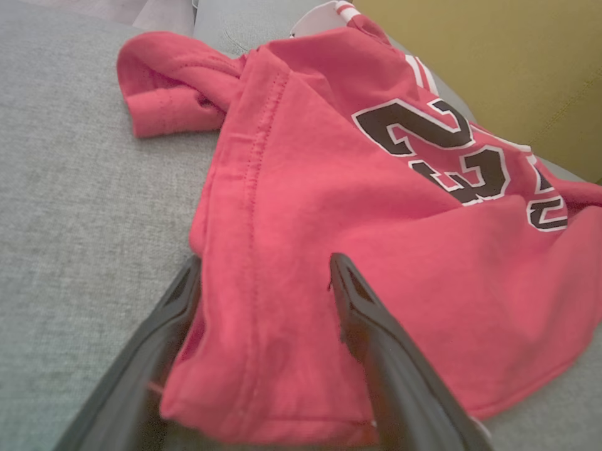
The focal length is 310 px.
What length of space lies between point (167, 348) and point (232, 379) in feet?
0.06

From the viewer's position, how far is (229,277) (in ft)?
0.29

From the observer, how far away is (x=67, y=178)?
3.81 inches

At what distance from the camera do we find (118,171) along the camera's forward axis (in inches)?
4.26

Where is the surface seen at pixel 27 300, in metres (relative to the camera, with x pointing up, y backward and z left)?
(-0.019, -0.069, 0.070)

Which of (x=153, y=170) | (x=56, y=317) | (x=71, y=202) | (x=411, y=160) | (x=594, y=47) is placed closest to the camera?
(x=56, y=317)

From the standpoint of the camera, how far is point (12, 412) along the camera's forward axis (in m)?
0.06

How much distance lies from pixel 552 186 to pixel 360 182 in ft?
0.52

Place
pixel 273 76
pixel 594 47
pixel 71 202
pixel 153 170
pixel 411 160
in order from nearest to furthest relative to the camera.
pixel 71 202
pixel 153 170
pixel 273 76
pixel 411 160
pixel 594 47

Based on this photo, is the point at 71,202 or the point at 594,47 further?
the point at 594,47

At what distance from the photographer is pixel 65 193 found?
9.3 cm

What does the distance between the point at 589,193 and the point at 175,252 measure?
0.944ft

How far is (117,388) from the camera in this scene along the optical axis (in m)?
0.06

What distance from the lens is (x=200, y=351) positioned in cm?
7.1

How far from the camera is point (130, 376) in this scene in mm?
59

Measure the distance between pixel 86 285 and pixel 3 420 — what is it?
0.113 ft

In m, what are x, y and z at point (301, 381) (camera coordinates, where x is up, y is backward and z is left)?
(-0.043, -0.083, 0.000)

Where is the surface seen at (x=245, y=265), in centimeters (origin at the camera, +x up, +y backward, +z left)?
(-1.3, -9.3, 1.7)

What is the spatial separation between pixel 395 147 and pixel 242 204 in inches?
5.41

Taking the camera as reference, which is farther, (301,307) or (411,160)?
(411,160)

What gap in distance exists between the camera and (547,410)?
0.12 meters

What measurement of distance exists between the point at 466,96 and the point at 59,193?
87.5 centimetres

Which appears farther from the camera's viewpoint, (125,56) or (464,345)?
(125,56)
